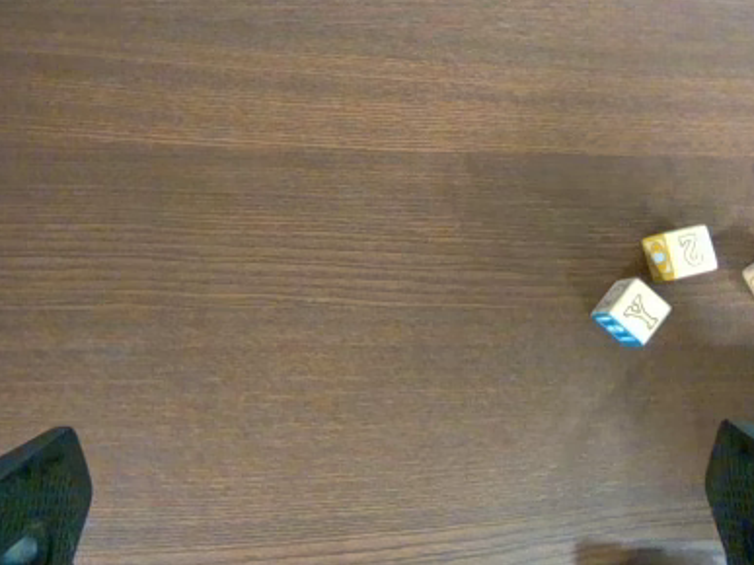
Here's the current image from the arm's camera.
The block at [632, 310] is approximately 3.6 cm in width.
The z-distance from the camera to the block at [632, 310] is 39.5 cm.
